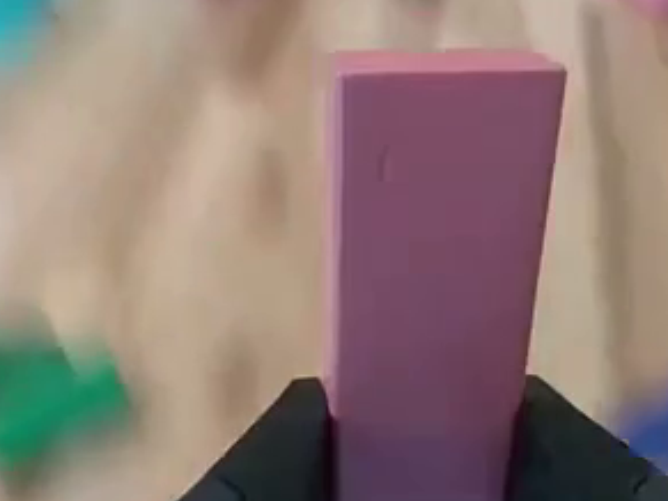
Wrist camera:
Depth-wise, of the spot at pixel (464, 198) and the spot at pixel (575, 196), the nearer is the spot at pixel (464, 198).
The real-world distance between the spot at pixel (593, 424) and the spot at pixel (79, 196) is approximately 36.3 centimeters.
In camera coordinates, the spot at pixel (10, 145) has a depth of 43.7 centimeters.
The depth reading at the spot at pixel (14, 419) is 29.9 centimeters.
